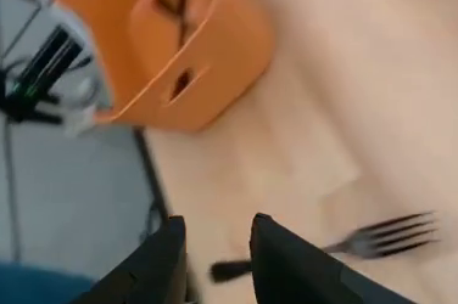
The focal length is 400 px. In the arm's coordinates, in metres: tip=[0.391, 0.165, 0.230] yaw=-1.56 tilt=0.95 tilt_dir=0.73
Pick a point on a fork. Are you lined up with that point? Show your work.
Fork: pixel (397, 235)
Going straight down, the gripper lands at: (427, 263)
Error right in the image ≈ -0.015 m
Error up in the image ≈ 0.020 m
Image right, in the arm's axes = (cos(yaw), sin(yaw)) = (cos(-1.56), sin(-1.56)) = (0.011, -1.000)
Image up, in the arm's axes = (-sin(yaw), cos(yaw)) = (1.000, 0.011)
Move = error right × image right + error up × image up = -0.015 × (0.011, -1.000) + 0.020 × (1.000, 0.011) = (0.020, 0.015) m
Goal = tip + move = (0.391, 0.165) + (0.020, 0.015) = (0.411, 0.180) m
Distance to move = √(0.020² + 0.015²) = 0.025 m
Lined up (within 0.02 m)? 0.025 ≥ 0.02, so no
